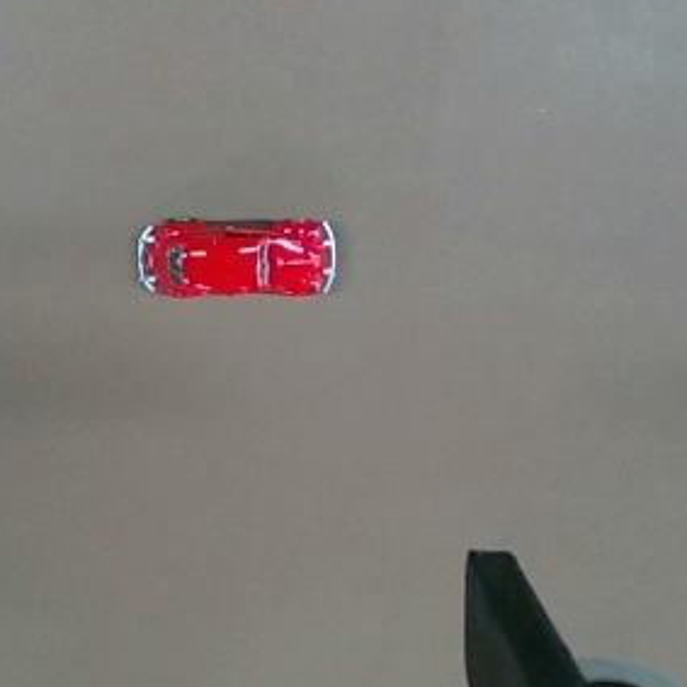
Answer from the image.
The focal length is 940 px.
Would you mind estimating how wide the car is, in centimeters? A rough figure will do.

4

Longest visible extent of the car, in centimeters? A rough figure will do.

12

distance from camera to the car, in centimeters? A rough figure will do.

55

